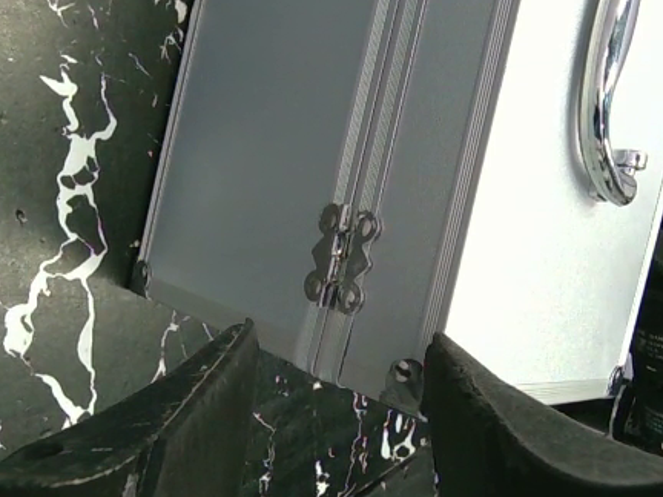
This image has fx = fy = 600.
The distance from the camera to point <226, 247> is 7.4 in.
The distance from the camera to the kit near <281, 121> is 7.0 in.
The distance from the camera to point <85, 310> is 9.9 in.
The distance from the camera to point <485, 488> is 3.2 in.
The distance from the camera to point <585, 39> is 6.6 in.
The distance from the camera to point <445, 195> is 5.6 in.
